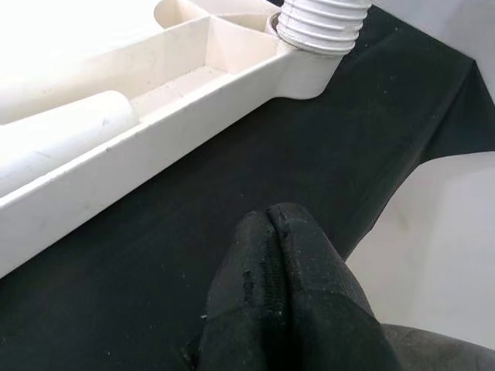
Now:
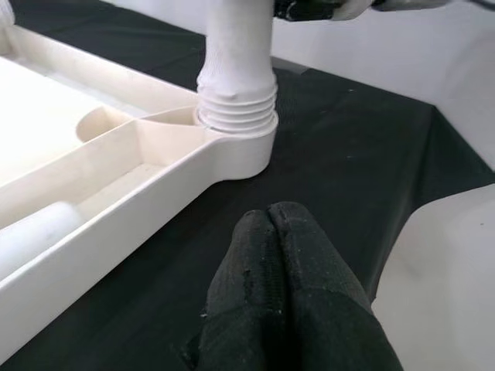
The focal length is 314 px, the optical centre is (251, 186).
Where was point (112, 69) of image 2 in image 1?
out of view
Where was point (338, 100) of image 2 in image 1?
[384, 37]
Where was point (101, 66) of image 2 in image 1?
out of view
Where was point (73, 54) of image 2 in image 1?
out of view
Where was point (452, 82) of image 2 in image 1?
out of view
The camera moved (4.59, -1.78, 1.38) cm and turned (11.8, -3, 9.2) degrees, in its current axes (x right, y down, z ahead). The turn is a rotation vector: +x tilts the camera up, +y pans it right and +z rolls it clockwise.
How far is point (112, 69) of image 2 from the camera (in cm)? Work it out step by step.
Same point in image 1: out of view, so can't triangulate
Estimated depth ≈ 27.1 cm
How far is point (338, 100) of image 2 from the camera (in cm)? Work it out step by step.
Same point in image 1: (384, 37)
Lens distortion: small
With the camera's turn undone = (384, 37) rotated by (-11.8, 3, -9.2) degrees = (373, 89)
Parallax in x = 373 − 338 = 35 px
Pixels from centre = 373 − 251 = 122 px
Depth = (focal length × move right − pixels from centre × move ahead) ÷ parallax = (314 × 4.59 − 122 × 1.38) ÷ 35 = (1441.26 − 168.36) ÷ 35 = 1272.9 ÷ 35 = 36.4 cm
